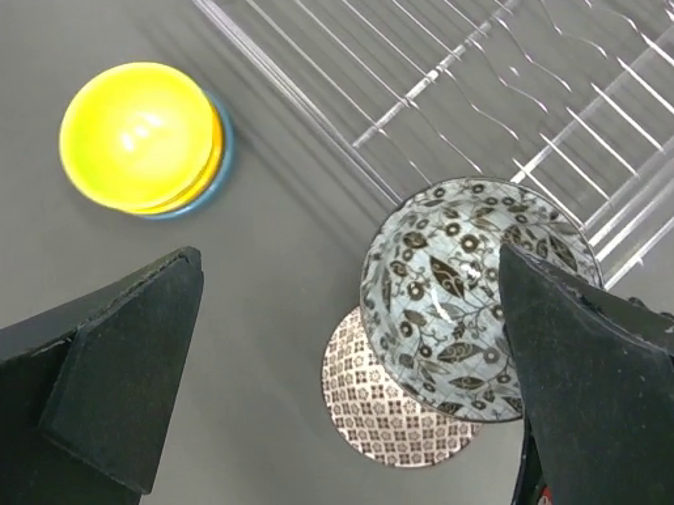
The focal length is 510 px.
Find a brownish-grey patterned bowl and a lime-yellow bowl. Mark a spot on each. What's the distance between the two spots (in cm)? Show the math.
Brownish-grey patterned bowl: at (432, 314), depth ≈ 24.3 cm
Lime-yellow bowl: at (135, 135), depth ≈ 40.0 cm
Offset across the image ≈ 23.0 cm
Depth offset = 40.0 - 24.3 = 15.7 cm
Total distance = √(offset across the image² + depth offset²) = √(23.0² + 15.7²) = 27.8 cm
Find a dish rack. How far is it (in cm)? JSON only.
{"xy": [539, 33], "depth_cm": 44.9}
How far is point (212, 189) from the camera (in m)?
0.404
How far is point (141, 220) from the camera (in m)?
0.446
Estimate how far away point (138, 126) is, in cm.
40.1
